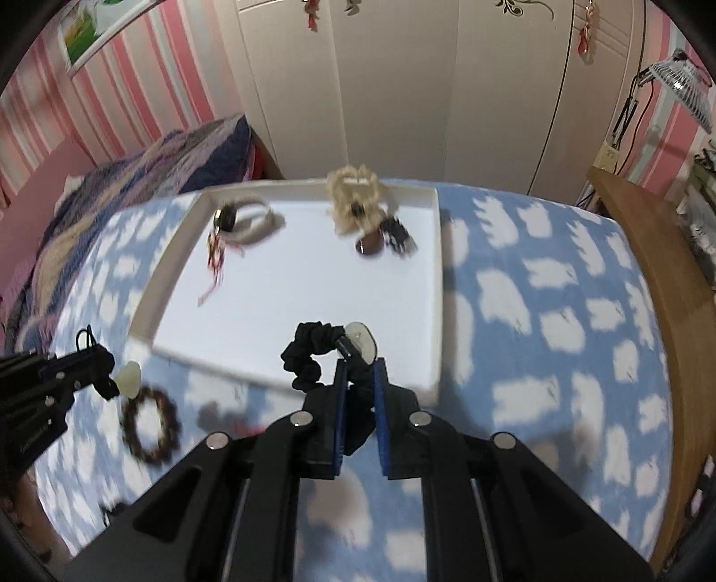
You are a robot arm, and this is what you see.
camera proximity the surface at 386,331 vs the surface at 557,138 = surface at 386,331
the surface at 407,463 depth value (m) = 0.06
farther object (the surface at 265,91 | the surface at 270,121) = surface at 270,121
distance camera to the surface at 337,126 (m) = 0.91
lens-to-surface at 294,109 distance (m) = 0.85
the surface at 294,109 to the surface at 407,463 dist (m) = 1.11
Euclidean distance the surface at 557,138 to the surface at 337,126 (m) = 0.88
